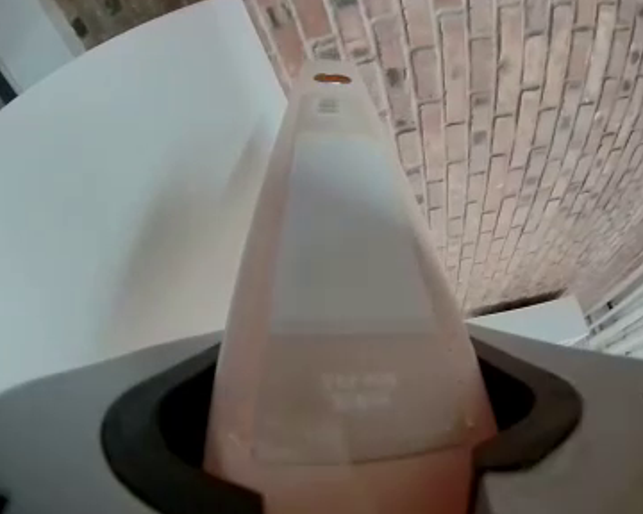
(1) I'd like the distance from the camera to the board @ x=334, y=261.
Solution: About 10.3 centimeters.
(2) Is distance camera to the point at x=509, y=325 smaller than 200 centimeters?
Solution: yes
(3) At what distance from the camera does the point at x=463, y=122 appear?
Solution: It's roughly 51.1 centimeters from the lens.
(4) whats closer to the camera the point at x=293, y=313 or the point at x=258, y=152
Solution: The closer one is the point at x=293, y=313.
(5) farther from camera: the point at x=97, y=261 or the point at x=540, y=297?
Solution: The point at x=540, y=297 is further.
(6) Say the depth of the point at x=325, y=350.
Solution: Somewhere near 8.5 centimeters.
(7) Q: distance between the point at x=463, y=122 and the board @ x=334, y=261?
Solution: It comes to 59.9 centimeters.
(8) Roughly how far is the point at x=325, y=350 from the point at x=97, y=261 in the actual scene?
Solution: Best guess: 17.3 centimeters.
